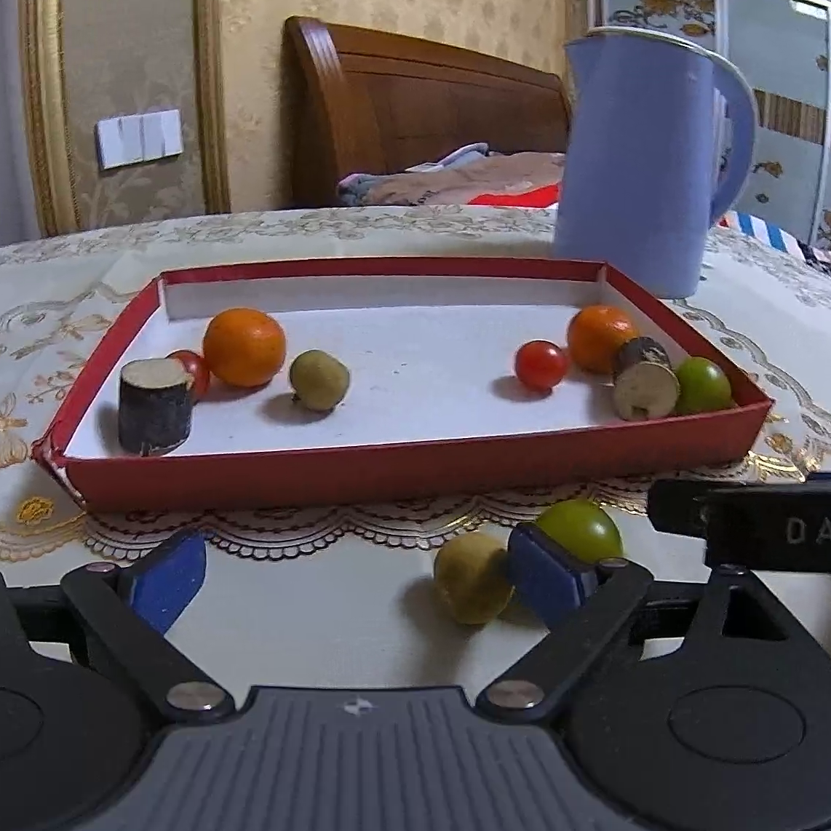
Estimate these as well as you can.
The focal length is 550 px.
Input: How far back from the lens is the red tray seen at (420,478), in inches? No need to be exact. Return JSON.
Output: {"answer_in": 8}
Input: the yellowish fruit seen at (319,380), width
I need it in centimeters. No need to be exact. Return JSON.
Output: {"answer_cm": 3}
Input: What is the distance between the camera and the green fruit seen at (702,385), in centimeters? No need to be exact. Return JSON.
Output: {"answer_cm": 23}
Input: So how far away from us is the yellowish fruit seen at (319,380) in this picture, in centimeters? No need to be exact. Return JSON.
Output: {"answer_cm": 25}
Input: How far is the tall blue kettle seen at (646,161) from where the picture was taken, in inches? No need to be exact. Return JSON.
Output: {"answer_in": 15}
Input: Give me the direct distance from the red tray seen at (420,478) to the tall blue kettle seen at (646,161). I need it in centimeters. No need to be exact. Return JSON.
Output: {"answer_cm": 36}
